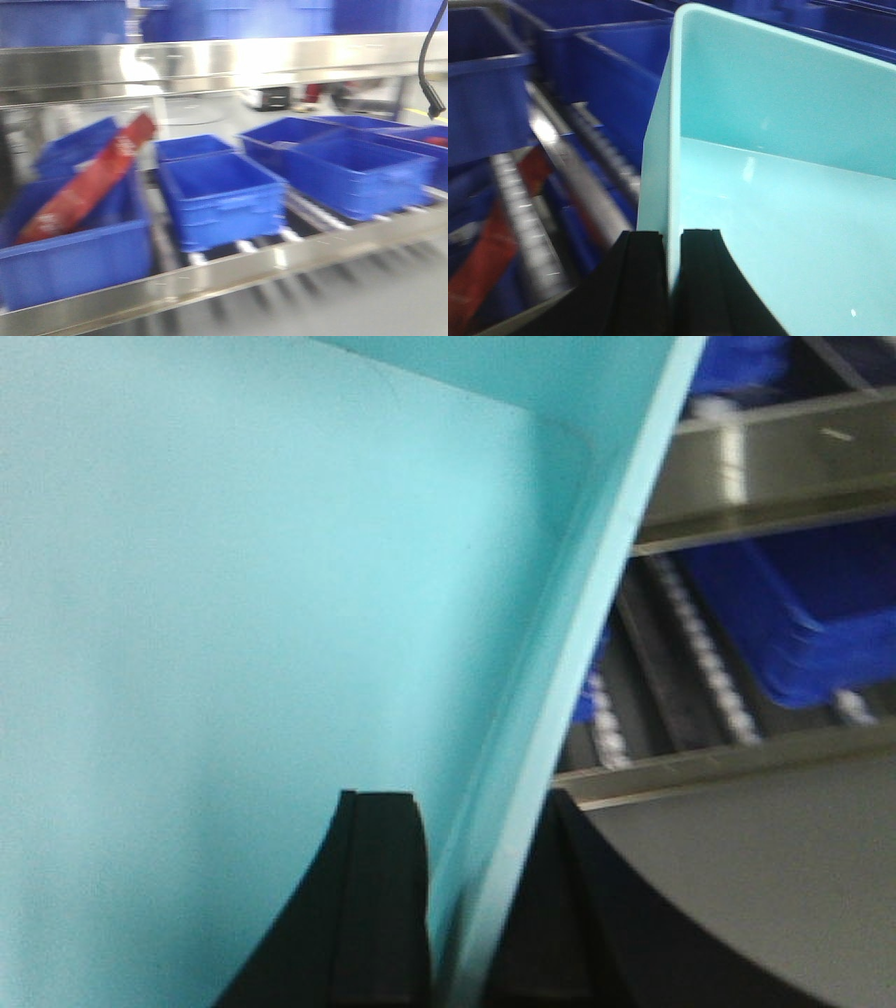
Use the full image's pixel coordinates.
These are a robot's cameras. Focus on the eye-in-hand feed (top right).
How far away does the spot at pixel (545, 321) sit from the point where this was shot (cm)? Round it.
approximately 7 centimeters
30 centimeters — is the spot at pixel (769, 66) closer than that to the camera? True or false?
true
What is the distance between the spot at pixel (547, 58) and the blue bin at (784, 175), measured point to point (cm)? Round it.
approximately 65 centimeters
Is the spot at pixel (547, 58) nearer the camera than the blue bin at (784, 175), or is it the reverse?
the blue bin at (784, 175)
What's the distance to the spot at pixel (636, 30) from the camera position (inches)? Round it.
approximately 31 inches
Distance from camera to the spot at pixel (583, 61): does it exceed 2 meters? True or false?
false
